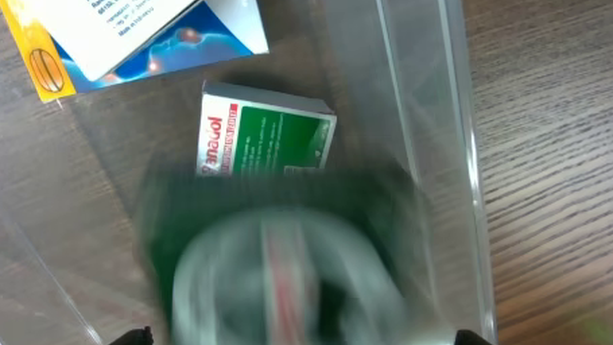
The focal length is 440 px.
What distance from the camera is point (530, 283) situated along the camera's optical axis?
0.27m

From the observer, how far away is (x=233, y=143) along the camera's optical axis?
0.17 metres

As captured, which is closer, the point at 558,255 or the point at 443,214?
the point at 443,214

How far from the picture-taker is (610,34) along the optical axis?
21.4 cm

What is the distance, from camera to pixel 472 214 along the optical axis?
23.8 cm

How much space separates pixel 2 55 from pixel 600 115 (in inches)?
10.98

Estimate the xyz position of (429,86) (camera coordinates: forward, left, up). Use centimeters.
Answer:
(20.7, -5.7, 4.0)

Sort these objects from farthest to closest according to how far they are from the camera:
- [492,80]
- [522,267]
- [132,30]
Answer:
[522,267] → [492,80] → [132,30]

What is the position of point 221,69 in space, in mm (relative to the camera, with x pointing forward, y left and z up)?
(187, 36, 43)

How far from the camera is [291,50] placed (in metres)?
0.19

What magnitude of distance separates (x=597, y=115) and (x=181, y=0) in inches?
8.61

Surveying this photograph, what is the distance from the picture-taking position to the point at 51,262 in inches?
8.10

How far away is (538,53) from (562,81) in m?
0.02

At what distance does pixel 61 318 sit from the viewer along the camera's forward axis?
0.713 feet

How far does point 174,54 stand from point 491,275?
0.21m

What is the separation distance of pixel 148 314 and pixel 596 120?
10.09 inches

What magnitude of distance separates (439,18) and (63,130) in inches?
6.67

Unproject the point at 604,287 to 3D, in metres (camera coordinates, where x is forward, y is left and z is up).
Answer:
(0.278, -0.193, -0.075)

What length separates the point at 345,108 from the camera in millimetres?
203

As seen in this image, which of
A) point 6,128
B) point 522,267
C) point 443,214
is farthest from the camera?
point 522,267

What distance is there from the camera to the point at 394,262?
0.24m

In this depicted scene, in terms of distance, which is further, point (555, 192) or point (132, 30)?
point (555, 192)

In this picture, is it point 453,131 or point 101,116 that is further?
point 453,131
